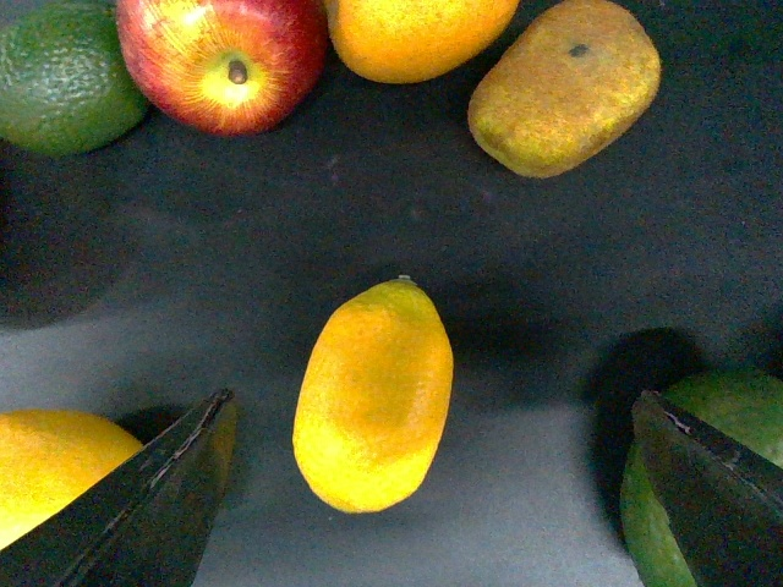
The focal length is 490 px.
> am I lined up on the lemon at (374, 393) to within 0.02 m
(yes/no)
no
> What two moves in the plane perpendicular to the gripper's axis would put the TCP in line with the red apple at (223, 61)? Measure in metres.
The in-plane displacement from the gripper axis to the red apple at (223, 61) amounts to 0.070 m left and 0.056 m up.
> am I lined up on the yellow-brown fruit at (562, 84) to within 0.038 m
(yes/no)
no
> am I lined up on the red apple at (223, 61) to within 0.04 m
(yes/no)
no
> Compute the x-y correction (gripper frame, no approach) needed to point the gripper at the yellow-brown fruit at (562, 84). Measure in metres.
Move 0.053 m right and 0.049 m up.
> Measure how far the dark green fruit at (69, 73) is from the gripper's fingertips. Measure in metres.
0.207 m, roughly.
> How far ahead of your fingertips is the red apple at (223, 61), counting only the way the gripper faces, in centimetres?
The red apple at (223, 61) is 12.2 cm ahead.
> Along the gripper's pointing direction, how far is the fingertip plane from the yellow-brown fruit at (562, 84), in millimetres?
Approximately 114 mm.
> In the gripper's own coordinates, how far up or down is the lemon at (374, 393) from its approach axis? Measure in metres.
The up/down offset of the lemon at (374, 393) from the tool axis, in the gripper's frame, is 0.034 m down.
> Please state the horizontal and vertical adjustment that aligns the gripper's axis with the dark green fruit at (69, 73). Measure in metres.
Move the gripper 0.142 m left and 0.051 m up.
